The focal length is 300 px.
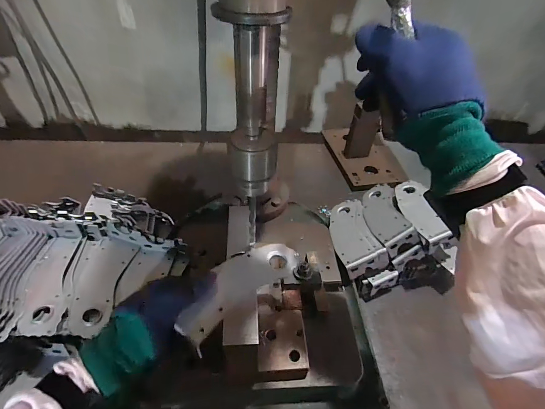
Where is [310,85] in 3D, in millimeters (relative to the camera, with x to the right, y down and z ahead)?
(157, -498, 1250)

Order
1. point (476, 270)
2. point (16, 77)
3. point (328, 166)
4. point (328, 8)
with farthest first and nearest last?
point (16, 77), point (328, 8), point (328, 166), point (476, 270)

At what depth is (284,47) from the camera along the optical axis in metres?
1.15

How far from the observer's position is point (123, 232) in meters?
0.52

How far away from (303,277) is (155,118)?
1119 mm

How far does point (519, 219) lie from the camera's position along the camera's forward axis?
218mm

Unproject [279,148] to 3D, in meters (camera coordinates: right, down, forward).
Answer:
(0.023, -0.176, 0.933)

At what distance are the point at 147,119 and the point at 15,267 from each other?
994 mm

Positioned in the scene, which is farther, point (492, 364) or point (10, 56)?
point (10, 56)

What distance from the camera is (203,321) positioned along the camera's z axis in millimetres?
338

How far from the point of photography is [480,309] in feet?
0.79

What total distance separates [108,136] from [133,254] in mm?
1052

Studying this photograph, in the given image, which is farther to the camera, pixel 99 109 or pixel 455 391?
pixel 99 109

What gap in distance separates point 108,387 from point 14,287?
26.1 centimetres

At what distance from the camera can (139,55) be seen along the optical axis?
3.740ft

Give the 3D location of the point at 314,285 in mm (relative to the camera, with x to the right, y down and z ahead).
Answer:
(67, 130, 476)

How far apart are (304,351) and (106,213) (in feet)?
1.54

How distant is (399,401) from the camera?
462 mm

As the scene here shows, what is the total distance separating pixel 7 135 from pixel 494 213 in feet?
5.83

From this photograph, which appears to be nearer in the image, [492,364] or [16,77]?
[492,364]

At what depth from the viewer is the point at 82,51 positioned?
113.5 centimetres

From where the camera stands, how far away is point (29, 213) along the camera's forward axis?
0.54 metres

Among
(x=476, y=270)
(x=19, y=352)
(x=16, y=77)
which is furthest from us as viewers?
(x=16, y=77)
